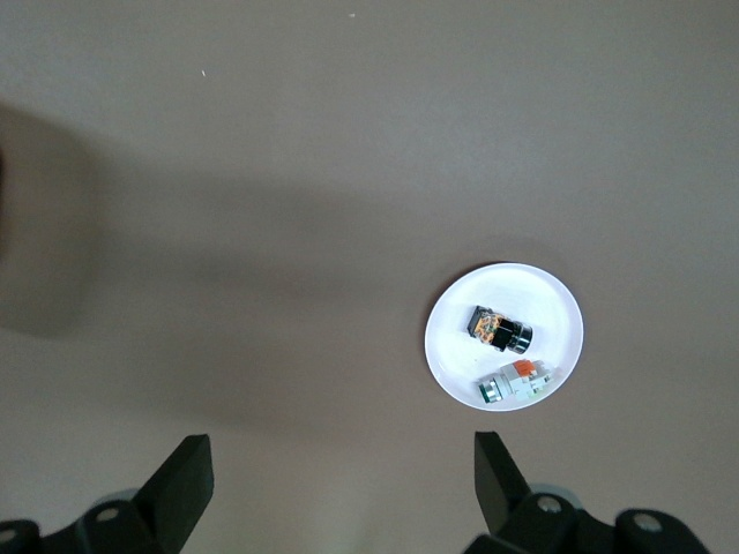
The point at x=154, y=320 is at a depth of 537 mm.
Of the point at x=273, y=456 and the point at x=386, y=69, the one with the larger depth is the point at x=273, y=456.
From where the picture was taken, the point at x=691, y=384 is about 546 mm away.
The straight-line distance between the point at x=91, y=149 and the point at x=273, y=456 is 426 mm.
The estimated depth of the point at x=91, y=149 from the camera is 489 mm.
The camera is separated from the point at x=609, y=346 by 537 mm.
